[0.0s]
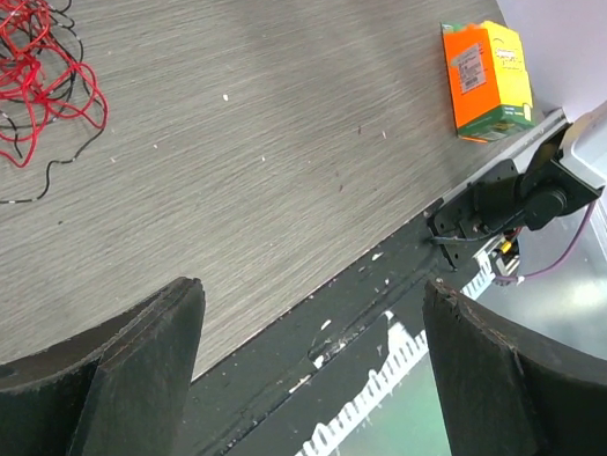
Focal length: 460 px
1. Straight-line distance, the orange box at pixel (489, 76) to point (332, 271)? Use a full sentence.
The segment joining the orange box at pixel (489, 76) and point (332, 271) has a length of 30.7 centimetres.
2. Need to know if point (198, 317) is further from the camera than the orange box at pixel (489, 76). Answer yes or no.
no
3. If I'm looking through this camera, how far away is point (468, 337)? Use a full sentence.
Point (468, 337) has a depth from the camera of 10.4 centimetres.
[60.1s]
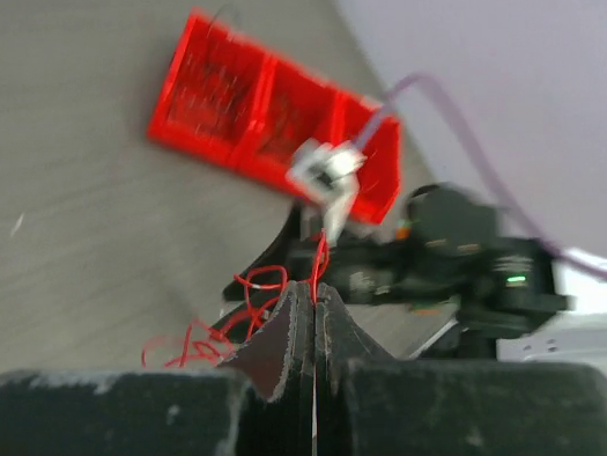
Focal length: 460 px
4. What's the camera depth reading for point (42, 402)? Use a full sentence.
The depth of point (42, 402) is 3.3 centimetres.
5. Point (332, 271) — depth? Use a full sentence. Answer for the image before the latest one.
In camera coordinates, point (332, 271) has a depth of 43.2 centimetres.
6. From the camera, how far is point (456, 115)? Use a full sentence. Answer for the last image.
From where the picture was taken, point (456, 115) is about 85.6 centimetres away.
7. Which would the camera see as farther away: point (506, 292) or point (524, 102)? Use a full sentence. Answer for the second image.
Between point (506, 292) and point (524, 102), the one lying at greater depth is point (524, 102).
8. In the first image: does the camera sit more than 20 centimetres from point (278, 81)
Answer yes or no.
yes
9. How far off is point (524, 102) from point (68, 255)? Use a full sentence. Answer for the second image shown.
The direct distance between point (68, 255) and point (524, 102) works out to 72.4 centimetres.
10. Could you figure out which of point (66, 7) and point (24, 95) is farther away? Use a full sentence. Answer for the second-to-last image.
Between point (66, 7) and point (24, 95), the one lying at greater depth is point (66, 7).
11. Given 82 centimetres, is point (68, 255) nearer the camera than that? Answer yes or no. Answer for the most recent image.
yes
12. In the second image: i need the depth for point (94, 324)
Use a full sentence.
The range from the camera to point (94, 324) is 49.0 centimetres.
